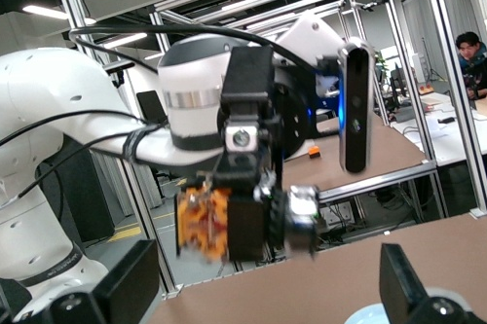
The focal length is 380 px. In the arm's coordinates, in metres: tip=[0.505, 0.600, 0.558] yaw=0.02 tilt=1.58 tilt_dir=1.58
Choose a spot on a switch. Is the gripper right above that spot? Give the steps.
Switch: at (232, 225)
Spot straight below the gripper: below the picture
Error right in the picture ≈ -0.033 m
Error up in the picture ≈ 0.069 m
Picture right, in the arm's axes = (cos(yaw), sin(yaw)) = (cos(0.02), sin(0.02)) = (1.000, 0.020)
Picture up, in the arm's axes = (-sin(yaw), cos(yaw)) = (-0.020, 1.000)
Move = error right · picture right + error up · picture up = -0.033 · (1.000, 0.020) + 0.069 · (-0.020, 1.000) = (-0.034, 0.068) m
Target = tip + move = (0.505, 0.600) + (-0.034, 0.068) = (0.471, 0.668) m
Distance to move = √((-0.034)² + 0.068²) = 0.076 m
Lined up (within 0.02 m)? 0.076 ≥ 0.02, so no
